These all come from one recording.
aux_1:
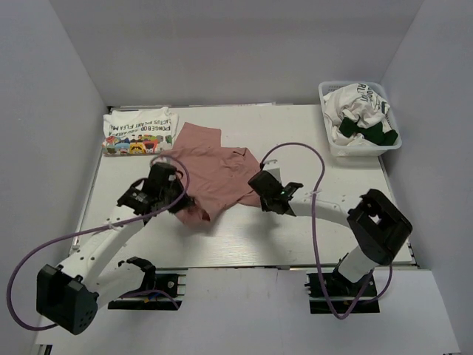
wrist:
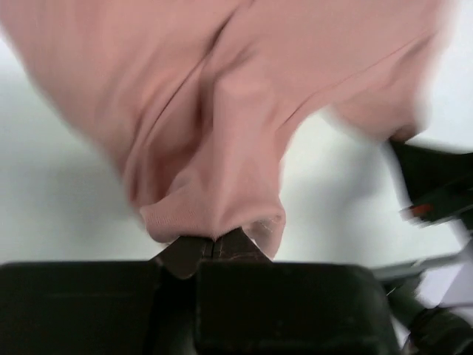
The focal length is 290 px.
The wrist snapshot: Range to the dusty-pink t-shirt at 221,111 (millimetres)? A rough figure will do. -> 199
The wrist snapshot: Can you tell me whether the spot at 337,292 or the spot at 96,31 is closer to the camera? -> spot at 337,292
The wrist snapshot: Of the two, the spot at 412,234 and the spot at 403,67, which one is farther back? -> spot at 412,234
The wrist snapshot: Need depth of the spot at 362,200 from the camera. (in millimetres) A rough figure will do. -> 391
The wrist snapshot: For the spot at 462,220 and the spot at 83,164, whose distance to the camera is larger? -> spot at 462,220
